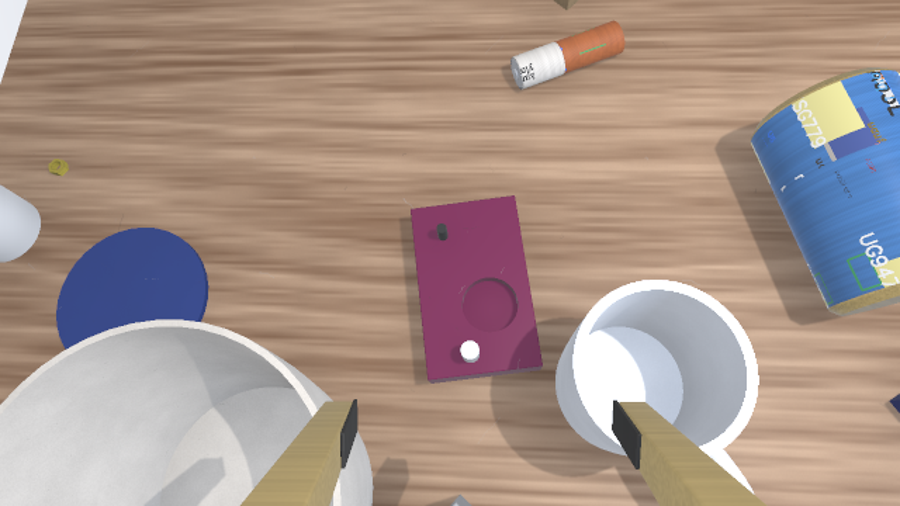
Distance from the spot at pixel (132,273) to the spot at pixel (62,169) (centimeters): 9.3
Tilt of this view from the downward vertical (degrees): 19
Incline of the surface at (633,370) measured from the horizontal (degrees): 0
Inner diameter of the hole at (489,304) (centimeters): 3.0
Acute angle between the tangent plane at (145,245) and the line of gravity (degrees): 90
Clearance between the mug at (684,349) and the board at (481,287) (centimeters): 0.8
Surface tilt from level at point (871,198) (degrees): 35
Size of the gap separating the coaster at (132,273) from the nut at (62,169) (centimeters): 6.0
